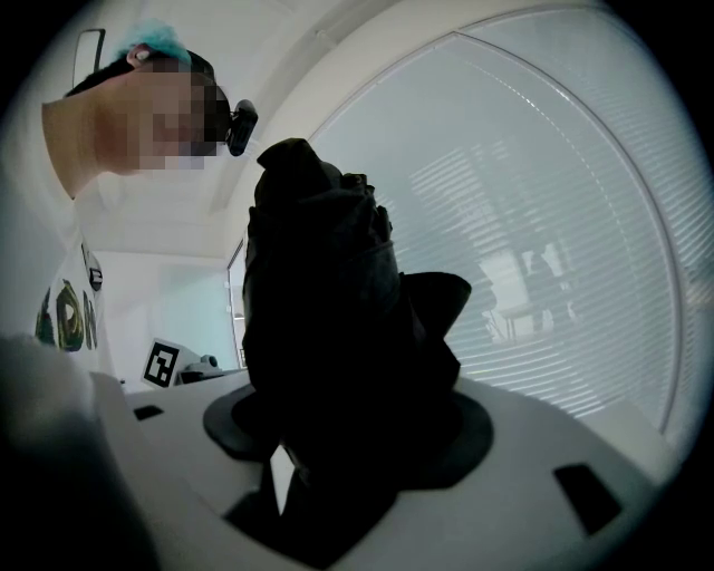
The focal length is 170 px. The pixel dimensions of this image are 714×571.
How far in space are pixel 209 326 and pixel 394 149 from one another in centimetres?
246.4

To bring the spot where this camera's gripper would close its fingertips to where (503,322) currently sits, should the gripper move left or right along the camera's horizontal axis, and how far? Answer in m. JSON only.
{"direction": "right", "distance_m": 0.368}

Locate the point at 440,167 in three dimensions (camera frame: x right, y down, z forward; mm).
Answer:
(254, -355, 425)

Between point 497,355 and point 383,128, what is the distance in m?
0.886

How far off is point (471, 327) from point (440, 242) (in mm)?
245

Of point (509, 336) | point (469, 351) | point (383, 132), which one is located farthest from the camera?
point (383, 132)

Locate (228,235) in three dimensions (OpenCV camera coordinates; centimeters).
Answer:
(-175.4, -65.1, 191.8)

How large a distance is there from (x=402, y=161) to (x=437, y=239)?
31.9 centimetres

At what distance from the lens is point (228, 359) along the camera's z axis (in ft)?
5.351

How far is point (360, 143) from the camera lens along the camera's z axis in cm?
62.3

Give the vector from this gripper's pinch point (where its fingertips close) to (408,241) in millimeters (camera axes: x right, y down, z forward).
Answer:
(166, -183, 392)

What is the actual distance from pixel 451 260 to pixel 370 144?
583 millimetres

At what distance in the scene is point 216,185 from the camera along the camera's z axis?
5.557 feet

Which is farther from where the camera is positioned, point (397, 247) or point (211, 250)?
point (211, 250)

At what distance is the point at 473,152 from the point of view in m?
0.357

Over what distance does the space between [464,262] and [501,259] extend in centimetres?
9.4

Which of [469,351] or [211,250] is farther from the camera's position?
[211,250]

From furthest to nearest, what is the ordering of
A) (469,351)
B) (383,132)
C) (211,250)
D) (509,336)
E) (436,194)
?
(211,250)
(383,132)
(436,194)
(469,351)
(509,336)

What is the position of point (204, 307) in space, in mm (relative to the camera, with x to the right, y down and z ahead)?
(-1914, 297, 1678)

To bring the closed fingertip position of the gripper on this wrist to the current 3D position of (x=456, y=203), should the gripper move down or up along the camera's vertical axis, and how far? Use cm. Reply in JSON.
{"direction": "up", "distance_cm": 27.7}

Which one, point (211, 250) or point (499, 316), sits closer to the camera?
point (499, 316)

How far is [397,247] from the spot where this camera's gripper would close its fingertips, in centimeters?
47.0

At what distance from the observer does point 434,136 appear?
1.390 ft

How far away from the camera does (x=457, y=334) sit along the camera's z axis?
0.403 m

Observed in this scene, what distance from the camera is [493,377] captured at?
0.332 m

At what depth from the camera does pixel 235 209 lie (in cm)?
177.0

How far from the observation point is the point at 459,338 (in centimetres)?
40.0
